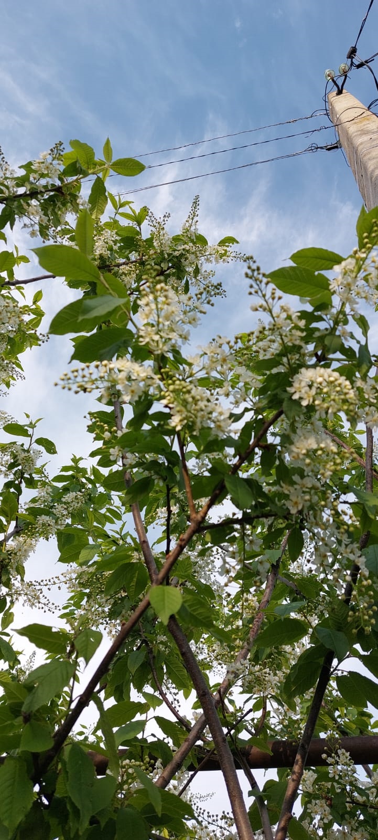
The photo places the thin twig @ (141, 610) at a depth of 105.8 cm.
